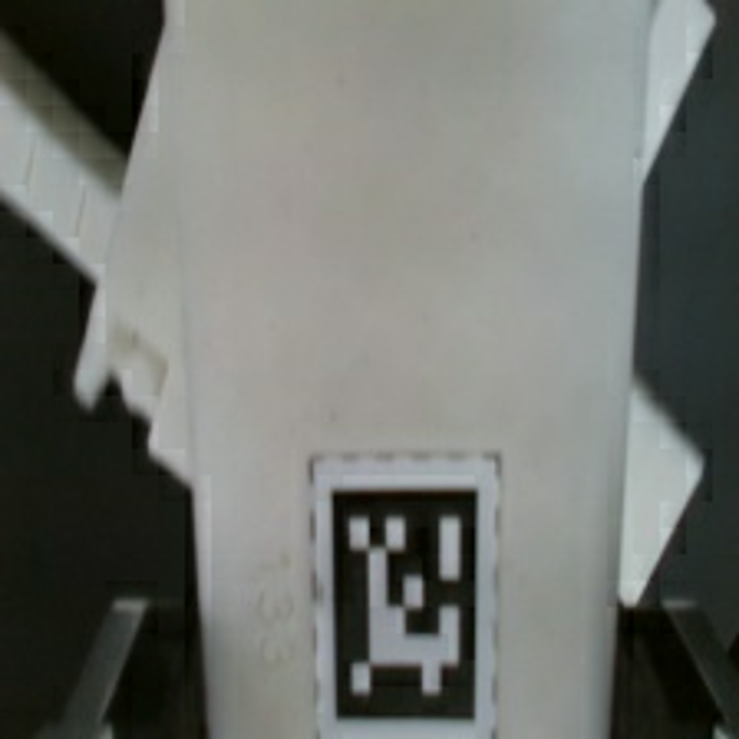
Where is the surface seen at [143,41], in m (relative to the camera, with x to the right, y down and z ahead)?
(-0.097, -0.076, 0.220)

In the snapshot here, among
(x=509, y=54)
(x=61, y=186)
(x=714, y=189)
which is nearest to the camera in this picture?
(x=509, y=54)

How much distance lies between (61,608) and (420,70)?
0.278 m

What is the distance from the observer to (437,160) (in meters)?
0.065

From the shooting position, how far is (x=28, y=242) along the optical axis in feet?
0.757

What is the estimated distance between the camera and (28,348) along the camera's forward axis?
240 mm

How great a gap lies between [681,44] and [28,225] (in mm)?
273

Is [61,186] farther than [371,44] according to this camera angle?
Yes

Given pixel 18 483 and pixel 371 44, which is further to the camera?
pixel 18 483

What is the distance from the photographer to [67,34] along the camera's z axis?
8.55 inches

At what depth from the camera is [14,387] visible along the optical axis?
24.3 cm

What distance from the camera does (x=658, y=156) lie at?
0.235 metres

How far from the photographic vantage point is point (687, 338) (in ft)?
0.828

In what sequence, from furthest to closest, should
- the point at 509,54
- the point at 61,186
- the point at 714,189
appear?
1. the point at 714,189
2. the point at 61,186
3. the point at 509,54

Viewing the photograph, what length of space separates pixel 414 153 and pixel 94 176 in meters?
0.174

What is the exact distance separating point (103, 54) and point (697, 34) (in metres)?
0.238

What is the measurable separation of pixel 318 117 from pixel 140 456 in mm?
222

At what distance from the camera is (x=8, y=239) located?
0.755ft

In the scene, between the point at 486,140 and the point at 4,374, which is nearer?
the point at 486,140

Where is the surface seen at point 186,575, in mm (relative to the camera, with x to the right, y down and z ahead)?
(-96, 61, 266)

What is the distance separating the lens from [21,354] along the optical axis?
24.1cm

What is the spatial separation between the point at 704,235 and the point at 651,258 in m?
0.025

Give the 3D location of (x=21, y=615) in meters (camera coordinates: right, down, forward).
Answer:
(-0.181, 0.073, 0.267)
